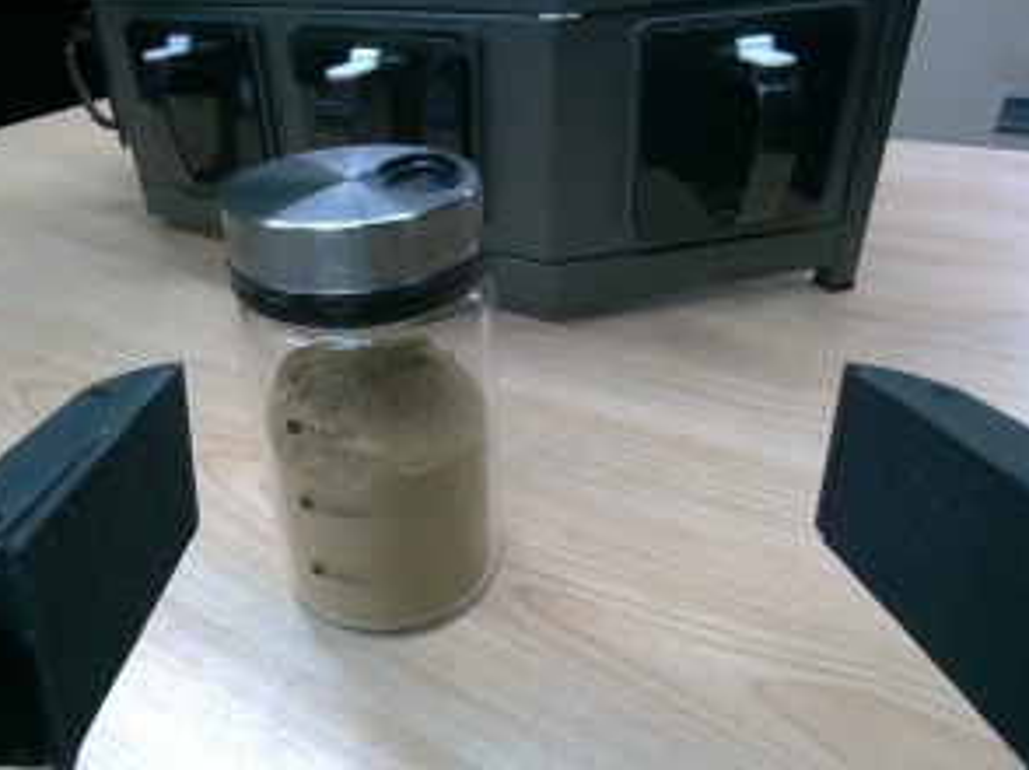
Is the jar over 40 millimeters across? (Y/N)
Y.
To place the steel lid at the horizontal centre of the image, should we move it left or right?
Right.
